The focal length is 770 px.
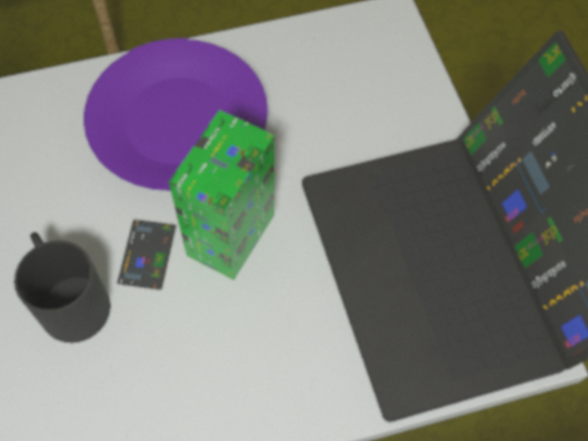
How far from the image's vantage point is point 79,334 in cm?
82.2

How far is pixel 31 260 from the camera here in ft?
2.610

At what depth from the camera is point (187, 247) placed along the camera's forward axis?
86.4cm

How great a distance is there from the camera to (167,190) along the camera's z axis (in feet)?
2.970

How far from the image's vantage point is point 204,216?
2.509 feet

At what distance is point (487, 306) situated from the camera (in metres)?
0.859

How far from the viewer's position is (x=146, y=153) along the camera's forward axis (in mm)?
951

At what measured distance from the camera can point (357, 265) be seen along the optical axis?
2.885 ft

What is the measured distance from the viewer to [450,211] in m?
0.913
